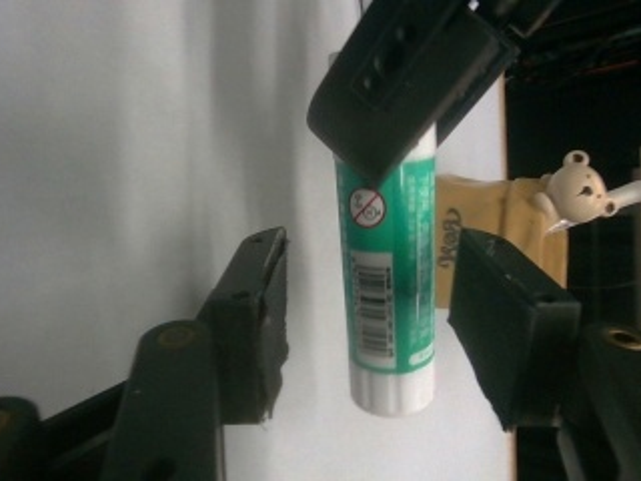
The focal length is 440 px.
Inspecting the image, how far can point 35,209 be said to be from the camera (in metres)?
0.106

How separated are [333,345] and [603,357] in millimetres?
148

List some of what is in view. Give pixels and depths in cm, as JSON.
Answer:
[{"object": "glue stick", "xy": [385, 291], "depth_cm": 10.9}]

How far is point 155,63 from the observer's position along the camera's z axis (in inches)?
5.20

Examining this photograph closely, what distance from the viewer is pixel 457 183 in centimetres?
24.2

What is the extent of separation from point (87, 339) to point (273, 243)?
0.203 ft

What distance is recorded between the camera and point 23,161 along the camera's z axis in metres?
0.104

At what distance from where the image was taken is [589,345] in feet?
0.211

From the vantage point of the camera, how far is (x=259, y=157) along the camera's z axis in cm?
16.6

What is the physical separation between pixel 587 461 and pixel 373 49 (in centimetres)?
7.9

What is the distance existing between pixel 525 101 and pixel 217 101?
2026mm

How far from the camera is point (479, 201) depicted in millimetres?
228

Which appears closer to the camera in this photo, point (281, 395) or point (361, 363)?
point (361, 363)

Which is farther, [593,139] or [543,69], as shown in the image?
[543,69]

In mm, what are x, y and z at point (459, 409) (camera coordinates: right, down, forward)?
(106, 128, 327)

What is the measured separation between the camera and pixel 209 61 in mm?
148

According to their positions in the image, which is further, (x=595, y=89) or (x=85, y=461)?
(x=595, y=89)

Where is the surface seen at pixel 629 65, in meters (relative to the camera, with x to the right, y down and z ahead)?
(1.194, -0.676, 1.645)
